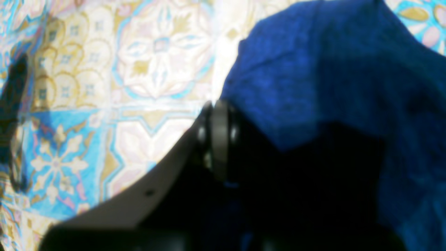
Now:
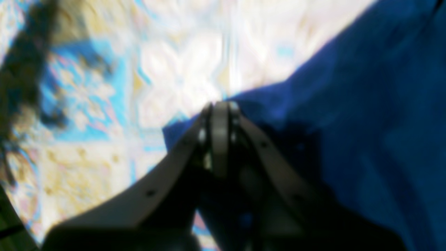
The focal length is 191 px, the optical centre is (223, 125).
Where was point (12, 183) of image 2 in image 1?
out of view
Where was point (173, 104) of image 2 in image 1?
hidden
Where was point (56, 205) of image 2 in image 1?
out of view
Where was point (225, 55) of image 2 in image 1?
hidden
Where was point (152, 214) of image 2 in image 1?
on the gripper
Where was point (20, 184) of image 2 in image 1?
out of view
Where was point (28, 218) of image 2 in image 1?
out of view
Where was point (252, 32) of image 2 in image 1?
hidden
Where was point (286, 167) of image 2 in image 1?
on the gripper
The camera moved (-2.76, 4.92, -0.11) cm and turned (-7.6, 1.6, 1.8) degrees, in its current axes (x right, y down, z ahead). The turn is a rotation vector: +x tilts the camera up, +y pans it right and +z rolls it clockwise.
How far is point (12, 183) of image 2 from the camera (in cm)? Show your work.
In image 1: out of view, so can't triangulate
Depth by eye ≈ 18.1 cm
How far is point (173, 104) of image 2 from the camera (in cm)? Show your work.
In image 1: hidden, so can't triangulate
Depth by eye ≈ 13.9 cm
